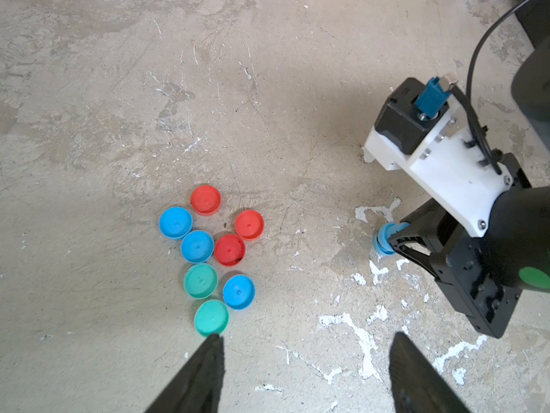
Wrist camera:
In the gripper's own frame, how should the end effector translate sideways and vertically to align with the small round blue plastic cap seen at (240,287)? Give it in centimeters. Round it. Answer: 6 cm to the left and 9 cm down
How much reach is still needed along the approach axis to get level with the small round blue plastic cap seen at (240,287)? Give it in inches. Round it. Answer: approximately 4 in
